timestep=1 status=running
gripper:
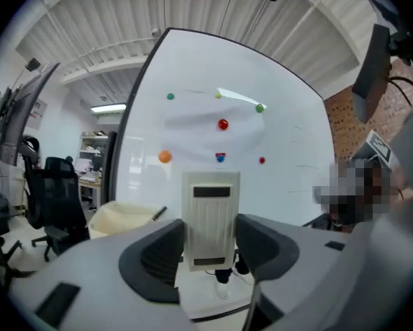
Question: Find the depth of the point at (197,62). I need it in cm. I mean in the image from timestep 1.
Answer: Roughly 34.5cm

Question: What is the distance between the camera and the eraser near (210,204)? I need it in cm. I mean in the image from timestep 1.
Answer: Roughly 10.2cm

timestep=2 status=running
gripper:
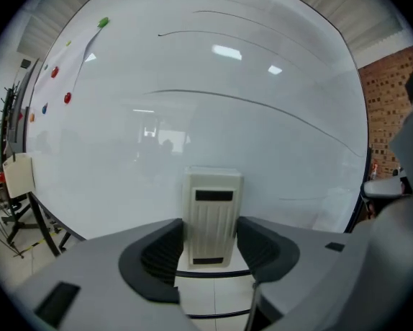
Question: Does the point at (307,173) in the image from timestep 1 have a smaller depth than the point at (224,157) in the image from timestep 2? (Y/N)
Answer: N

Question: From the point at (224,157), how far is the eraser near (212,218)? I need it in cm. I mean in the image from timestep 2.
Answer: Roughly 7.3cm

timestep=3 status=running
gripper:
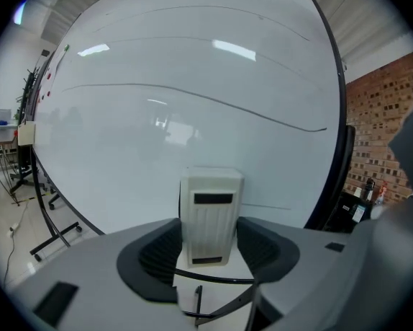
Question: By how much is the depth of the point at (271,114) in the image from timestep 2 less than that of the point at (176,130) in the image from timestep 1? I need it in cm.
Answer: 17.8cm

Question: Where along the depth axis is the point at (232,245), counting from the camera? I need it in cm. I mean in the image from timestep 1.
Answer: Roughly 10.6cm

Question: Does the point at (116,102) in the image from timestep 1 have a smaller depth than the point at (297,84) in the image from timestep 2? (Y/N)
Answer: N

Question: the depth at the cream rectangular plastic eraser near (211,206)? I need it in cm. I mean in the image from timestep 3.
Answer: Roughly 9.2cm

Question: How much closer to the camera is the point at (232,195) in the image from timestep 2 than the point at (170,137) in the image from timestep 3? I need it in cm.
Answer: 3.7cm

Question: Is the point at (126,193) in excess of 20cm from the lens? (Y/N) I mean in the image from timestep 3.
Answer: N

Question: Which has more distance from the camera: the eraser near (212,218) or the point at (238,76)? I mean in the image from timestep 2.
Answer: The point at (238,76)

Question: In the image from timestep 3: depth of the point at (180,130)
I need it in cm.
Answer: Roughly 12.5cm

